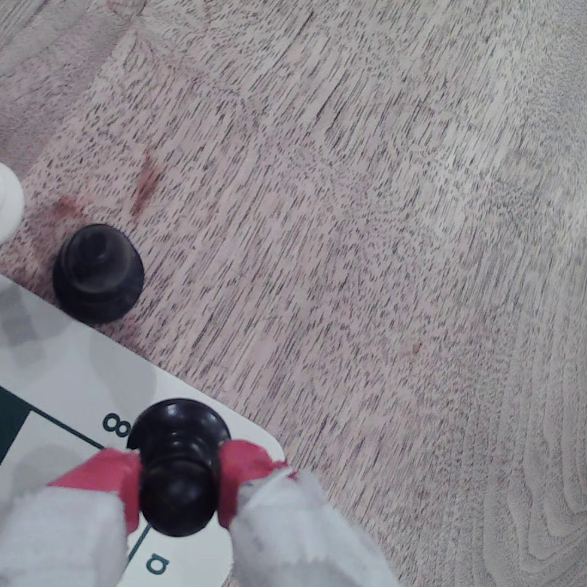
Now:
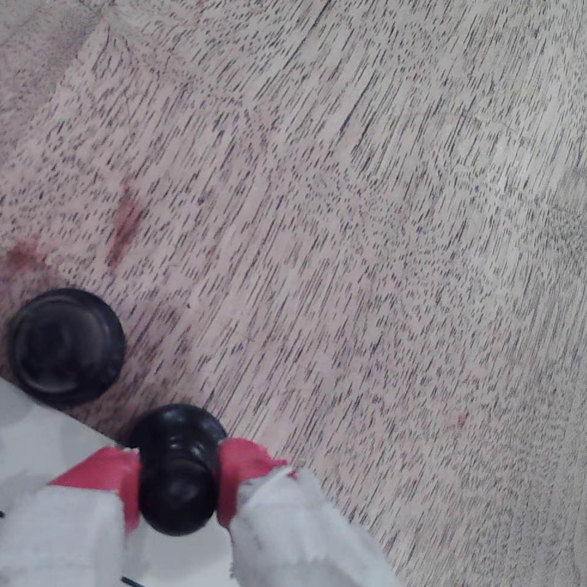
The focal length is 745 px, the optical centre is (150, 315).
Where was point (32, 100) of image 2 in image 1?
[74, 87]
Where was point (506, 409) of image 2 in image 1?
[455, 342]
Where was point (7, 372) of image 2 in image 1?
[50, 296]
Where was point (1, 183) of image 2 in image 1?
[50, 150]
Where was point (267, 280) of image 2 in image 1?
[256, 229]
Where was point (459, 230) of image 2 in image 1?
[413, 195]
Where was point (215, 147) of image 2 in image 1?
[217, 127]
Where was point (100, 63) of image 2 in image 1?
[129, 60]
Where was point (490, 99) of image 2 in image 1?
[443, 93]
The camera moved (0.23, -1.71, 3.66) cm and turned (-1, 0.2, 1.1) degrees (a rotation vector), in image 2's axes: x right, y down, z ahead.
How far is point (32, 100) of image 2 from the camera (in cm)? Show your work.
Match in image 1: (74, 87)
Lens distortion: too large to triangulate
Estimated depth ≈ 13.5 cm
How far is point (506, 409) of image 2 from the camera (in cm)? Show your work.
Match in image 1: (455, 342)
Lens distortion: too large to triangulate
Estimated depth ≈ 13.6 cm
